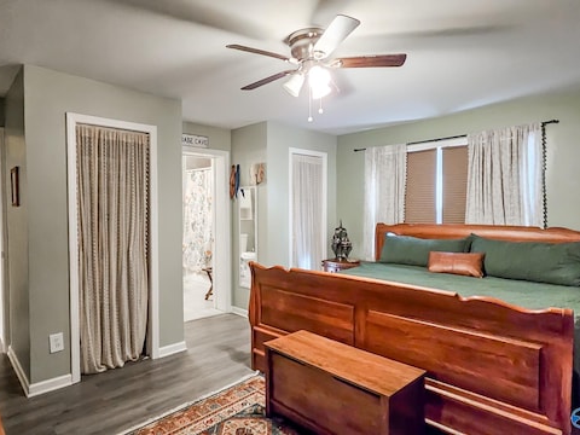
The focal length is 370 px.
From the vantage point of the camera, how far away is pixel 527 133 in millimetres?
3780

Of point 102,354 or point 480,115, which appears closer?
point 102,354

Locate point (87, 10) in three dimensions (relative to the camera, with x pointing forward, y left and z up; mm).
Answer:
(1848, 1060, 1084)

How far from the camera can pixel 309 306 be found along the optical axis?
2.67 m

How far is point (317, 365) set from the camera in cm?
208

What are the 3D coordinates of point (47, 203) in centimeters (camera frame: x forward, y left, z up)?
(265, 184, 11)

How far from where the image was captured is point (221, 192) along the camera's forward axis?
190 inches

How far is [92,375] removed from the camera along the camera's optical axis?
2912 millimetres

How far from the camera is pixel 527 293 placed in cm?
285

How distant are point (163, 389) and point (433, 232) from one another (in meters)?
3.24

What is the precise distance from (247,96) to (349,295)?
6.72 ft

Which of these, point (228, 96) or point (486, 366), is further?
point (228, 96)

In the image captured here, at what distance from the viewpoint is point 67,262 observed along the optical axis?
2753mm

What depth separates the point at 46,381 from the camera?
8.67 ft

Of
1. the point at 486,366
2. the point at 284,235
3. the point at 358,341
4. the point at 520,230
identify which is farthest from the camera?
the point at 284,235

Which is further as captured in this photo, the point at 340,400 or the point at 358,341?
the point at 358,341

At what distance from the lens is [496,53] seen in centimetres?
263

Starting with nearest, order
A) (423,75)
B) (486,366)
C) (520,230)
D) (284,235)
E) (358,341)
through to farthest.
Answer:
(486,366)
(358,341)
(423,75)
(520,230)
(284,235)

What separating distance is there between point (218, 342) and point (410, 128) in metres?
3.34

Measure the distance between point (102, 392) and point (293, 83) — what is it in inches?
103

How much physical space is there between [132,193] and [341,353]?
2.19 meters

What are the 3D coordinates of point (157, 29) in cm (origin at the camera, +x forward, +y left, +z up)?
(209, 77, 109)

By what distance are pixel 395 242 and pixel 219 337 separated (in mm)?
2187
